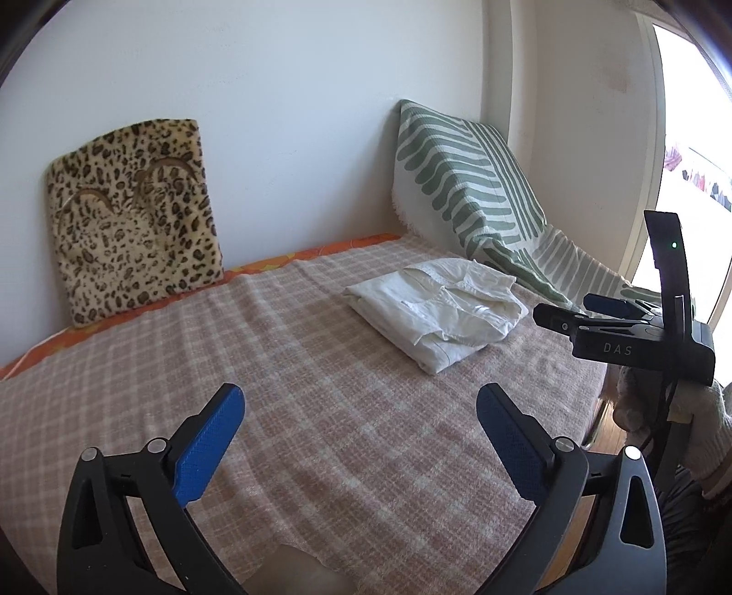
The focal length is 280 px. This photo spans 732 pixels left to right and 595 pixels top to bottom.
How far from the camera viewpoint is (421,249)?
0.678 metres

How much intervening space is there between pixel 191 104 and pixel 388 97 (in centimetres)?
53.4

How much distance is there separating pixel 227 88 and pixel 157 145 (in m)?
0.198

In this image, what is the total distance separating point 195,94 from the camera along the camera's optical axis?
0.376m

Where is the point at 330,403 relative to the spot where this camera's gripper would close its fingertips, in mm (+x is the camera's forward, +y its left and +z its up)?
(159, 33, -72)

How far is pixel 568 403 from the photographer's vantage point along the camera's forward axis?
0.280m

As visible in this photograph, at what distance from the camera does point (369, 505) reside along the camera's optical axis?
0.195 metres

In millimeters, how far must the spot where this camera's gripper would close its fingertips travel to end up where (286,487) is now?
159

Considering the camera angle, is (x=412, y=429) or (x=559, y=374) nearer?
(x=412, y=429)

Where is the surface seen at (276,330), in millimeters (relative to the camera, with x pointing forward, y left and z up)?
(382, 119, -37)

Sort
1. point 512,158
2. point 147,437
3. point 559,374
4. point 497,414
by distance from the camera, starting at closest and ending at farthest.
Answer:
point 497,414
point 147,437
point 559,374
point 512,158

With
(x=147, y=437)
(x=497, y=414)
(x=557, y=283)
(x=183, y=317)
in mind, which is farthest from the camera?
(x=557, y=283)

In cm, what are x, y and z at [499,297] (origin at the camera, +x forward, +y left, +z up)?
(42.3, -22.6, 1.0)

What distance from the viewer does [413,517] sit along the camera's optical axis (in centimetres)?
18.6

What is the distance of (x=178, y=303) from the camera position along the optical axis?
16.81 inches

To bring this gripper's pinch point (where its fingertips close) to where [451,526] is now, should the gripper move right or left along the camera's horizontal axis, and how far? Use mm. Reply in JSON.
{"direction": "right", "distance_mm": 78}

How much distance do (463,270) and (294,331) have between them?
0.312 m

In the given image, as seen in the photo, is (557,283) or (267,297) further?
(557,283)

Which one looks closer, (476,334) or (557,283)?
(476,334)

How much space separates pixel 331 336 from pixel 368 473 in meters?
0.200

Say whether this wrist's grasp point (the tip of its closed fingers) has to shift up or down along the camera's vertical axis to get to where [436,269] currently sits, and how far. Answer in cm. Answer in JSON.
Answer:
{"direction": "up", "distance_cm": 9.6}

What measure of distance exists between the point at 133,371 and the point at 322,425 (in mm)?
276

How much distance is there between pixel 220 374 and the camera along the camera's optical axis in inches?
12.06

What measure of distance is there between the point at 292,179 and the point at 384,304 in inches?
17.16

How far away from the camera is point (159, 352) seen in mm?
325

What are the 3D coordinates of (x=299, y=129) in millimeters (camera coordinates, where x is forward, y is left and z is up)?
(567, 145, 414)

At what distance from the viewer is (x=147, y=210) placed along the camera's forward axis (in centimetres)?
39.1
